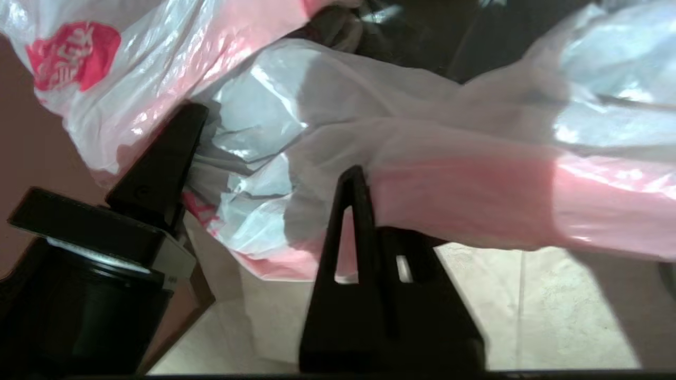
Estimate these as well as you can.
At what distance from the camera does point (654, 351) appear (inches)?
18.0 in
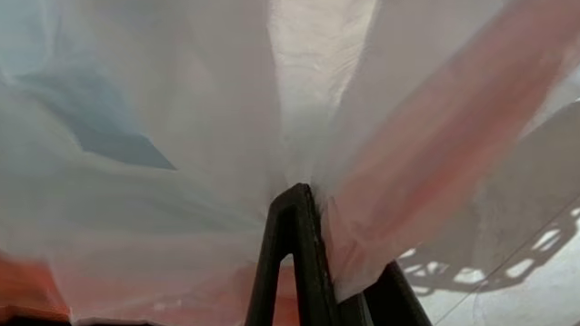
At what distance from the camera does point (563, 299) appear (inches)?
27.0 in
